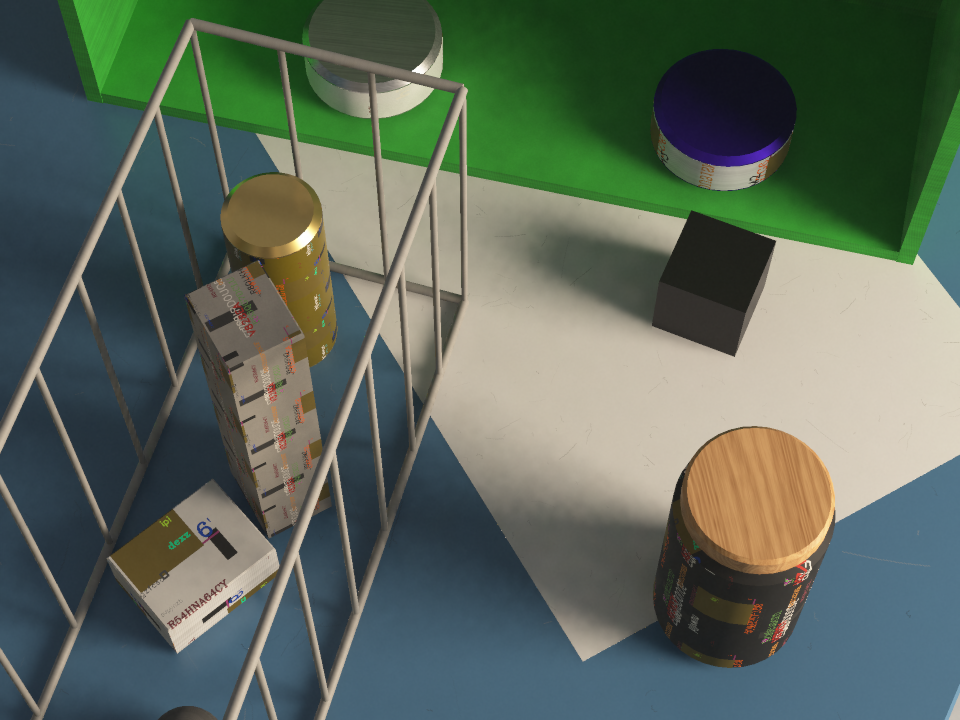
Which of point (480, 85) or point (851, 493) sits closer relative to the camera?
point (851, 493)

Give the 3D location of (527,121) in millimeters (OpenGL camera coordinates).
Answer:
(29, 146, -1183)

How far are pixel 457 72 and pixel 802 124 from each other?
0.704 ft

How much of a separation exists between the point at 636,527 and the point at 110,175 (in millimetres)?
388

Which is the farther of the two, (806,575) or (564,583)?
(564,583)

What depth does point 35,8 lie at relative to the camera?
1.237 m

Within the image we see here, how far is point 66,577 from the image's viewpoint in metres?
1.053

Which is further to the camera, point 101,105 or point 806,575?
point 101,105

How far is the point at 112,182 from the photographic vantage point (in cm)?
91.9

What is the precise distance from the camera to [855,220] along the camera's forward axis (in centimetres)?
115.0

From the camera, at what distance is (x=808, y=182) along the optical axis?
116.3 centimetres

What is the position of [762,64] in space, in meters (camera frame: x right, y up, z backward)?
(0.169, 0.177, -1.161)

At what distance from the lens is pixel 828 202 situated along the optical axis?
45.52 inches

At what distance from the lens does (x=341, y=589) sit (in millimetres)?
1050

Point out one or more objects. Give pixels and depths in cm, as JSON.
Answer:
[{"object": "jar", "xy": [743, 545], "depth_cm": 90.8}]

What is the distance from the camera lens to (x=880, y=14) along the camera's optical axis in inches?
48.13

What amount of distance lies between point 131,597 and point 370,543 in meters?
0.132

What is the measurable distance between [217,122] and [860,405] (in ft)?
1.394
